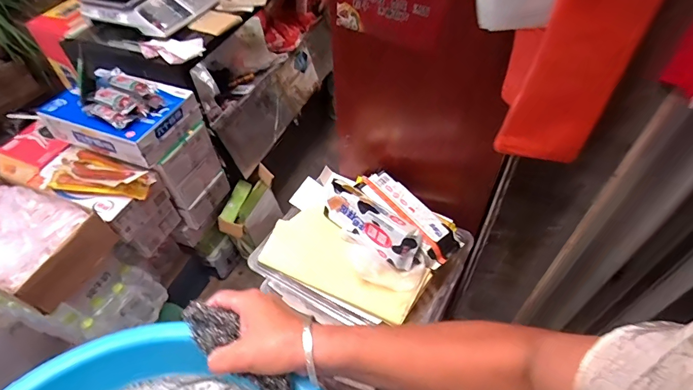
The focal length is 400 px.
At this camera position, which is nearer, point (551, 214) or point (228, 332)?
point (228, 332)

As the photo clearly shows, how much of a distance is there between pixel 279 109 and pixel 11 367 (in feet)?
4.49

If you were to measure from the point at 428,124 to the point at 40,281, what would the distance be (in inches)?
39.19

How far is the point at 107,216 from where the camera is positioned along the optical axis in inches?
43.76

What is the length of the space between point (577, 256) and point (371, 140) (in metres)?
0.55

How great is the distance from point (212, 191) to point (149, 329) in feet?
3.49

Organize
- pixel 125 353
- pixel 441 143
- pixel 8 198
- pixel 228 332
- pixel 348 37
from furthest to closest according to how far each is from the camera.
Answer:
1. pixel 8 198
2. pixel 441 143
3. pixel 348 37
4. pixel 125 353
5. pixel 228 332

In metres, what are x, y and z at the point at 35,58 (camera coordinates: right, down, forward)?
(-1.660, -0.727, 2.113)

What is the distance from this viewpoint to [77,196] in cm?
114.9

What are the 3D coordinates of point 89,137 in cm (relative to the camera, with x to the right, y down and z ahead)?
(-76.0, -16.9, 117.0)

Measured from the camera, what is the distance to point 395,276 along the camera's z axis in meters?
0.76

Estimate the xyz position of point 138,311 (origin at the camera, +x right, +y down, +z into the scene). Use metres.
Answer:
(-0.664, 0.372, 1.265)

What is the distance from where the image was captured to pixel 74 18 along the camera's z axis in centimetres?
139.0

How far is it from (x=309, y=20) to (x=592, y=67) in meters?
1.67

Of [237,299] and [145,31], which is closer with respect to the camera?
[237,299]

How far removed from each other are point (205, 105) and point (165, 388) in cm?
118.4

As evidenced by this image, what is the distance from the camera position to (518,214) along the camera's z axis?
61.3cm

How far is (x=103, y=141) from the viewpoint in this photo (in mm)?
1159

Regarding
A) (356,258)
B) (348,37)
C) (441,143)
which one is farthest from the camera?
(441,143)

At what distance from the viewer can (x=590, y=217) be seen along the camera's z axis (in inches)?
20.54

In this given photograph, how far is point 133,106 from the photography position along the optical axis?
1.11m

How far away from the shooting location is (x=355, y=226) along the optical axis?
819 mm
